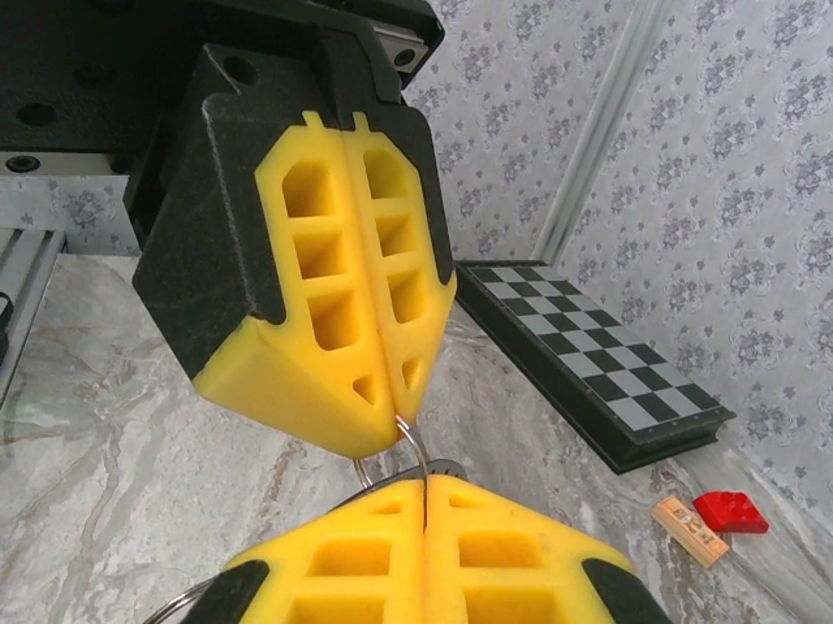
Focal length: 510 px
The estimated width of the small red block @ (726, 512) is 3.7 centimetres.
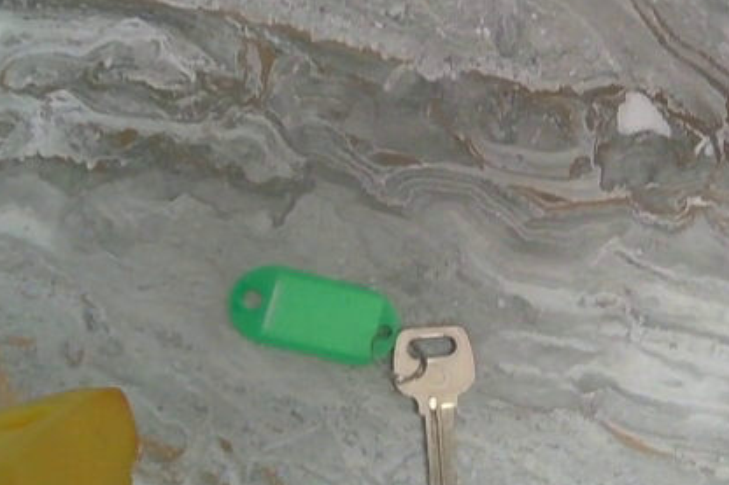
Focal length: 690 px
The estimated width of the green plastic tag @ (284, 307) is 2.1 centimetres.
